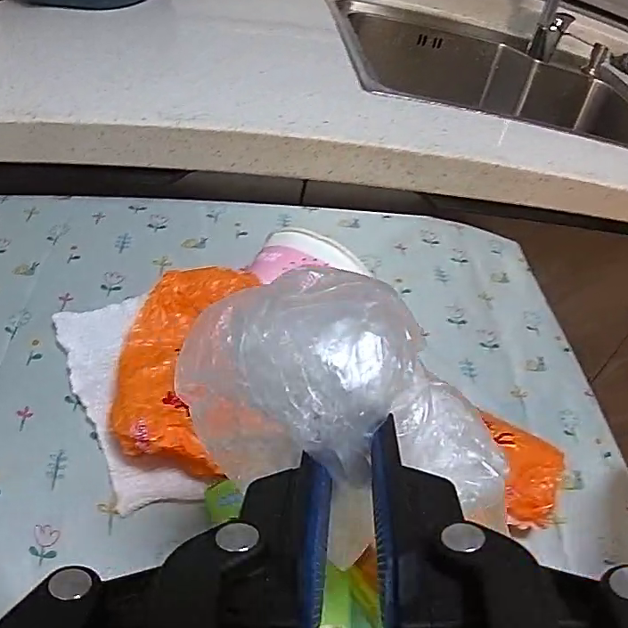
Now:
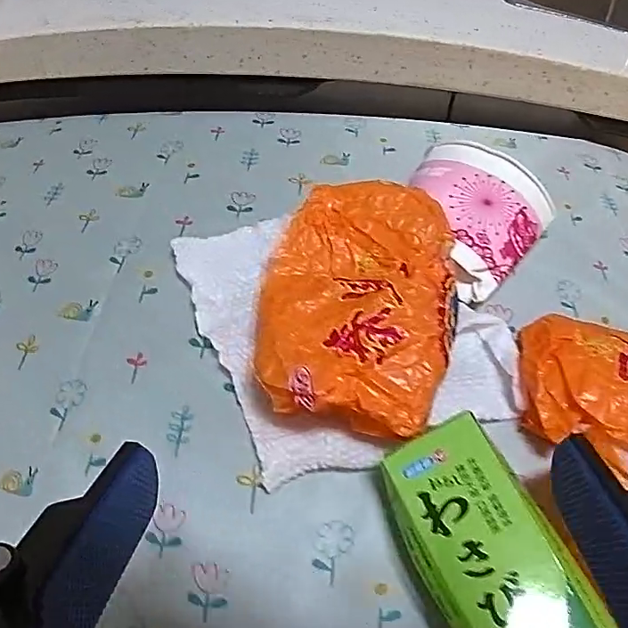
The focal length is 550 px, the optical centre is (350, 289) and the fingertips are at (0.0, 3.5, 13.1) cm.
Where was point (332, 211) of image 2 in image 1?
[178, 293]
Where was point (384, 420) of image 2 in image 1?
[204, 461]
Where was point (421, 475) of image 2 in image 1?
[233, 505]
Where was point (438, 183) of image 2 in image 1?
[271, 267]
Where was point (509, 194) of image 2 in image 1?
[330, 275]
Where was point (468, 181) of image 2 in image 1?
[295, 265]
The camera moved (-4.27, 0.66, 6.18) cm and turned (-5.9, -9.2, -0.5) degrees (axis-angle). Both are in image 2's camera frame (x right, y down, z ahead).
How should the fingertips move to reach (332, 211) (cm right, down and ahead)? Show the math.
Match in image 1: (178, 293)
Lens distortion: too large to triangulate
Depth ≈ 27.3 cm
Right of the camera = (x - centre x) * depth / focal length = (332 - 350) * 27.3 / 550 = -0.9 cm
Down from the camera = (y - centre y) * depth / focal length = (211 - 289) * 27.3 / 550 = -3.9 cm
Offset = (right, down, depth) - fingertips = (-0.9, -3.9, 27.3) - (0.0, 3.5, 13.1) = (-0.9, -7.4, 14.2) cm
Would the fingertips close on that exact spot? no
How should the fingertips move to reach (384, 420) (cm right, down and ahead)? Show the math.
Match in image 1: (204, 461)
Lens distortion: too large to triangulate
Depth ≈ 20.7 cm
Right of the camera = (x - centre x) * depth / focal length = (384 - 350) * 20.7 / 550 = 1.3 cm
Down from the camera = (y - centre y) * depth / focal length = (420 - 289) * 20.7 / 550 = 4.9 cm
Offset = (right, down, depth) - fingertips = (1.3, 4.9, 20.7) - (0.0, 3.5, 13.1) = (1.3, 1.4, 7.6) cm
Would the fingertips close on that exact spot? no
